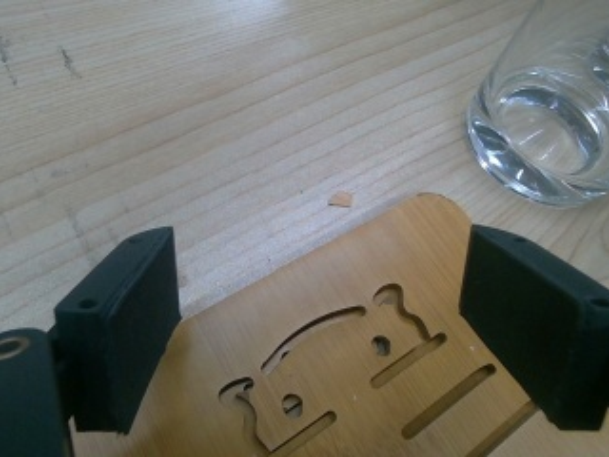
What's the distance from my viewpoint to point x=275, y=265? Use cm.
13.7 cm.
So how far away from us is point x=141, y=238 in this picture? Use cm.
8.7 cm.
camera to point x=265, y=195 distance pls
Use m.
0.147 m.
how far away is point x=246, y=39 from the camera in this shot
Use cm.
17.8 cm.
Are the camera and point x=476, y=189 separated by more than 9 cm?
Yes.
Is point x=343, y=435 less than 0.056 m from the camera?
No.
